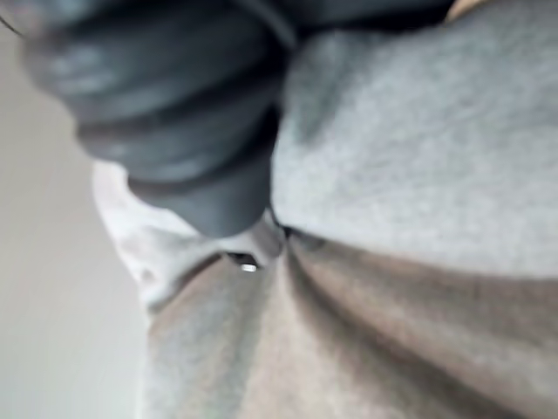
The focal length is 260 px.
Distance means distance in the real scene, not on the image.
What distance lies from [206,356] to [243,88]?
8.7cm

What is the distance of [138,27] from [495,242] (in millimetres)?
88

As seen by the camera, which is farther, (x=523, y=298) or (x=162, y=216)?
(x=162, y=216)

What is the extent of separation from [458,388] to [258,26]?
0.10 meters

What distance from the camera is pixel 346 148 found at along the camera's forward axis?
0.07m

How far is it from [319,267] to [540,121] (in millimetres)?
62

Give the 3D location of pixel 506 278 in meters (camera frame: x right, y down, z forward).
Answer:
(0.058, 0.015, 0.064)

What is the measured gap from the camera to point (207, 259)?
106 mm

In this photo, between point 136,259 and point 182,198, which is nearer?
point 182,198

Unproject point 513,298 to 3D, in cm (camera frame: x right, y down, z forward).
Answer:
(5.8, 1.9, 6.3)

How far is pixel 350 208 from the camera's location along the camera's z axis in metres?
0.07

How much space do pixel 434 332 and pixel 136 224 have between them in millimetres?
106

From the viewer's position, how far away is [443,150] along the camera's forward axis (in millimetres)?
60

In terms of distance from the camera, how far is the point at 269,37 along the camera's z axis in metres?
0.06

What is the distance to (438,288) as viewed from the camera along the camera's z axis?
0.231ft

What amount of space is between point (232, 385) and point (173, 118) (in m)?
0.09

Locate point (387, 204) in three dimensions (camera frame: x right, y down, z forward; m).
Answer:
(0.030, -0.004, 0.068)

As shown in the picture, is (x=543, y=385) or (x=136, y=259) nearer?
(x=543, y=385)

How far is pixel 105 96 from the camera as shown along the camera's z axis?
54 mm

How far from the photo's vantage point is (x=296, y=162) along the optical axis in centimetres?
7.3

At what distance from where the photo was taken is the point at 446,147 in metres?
0.06
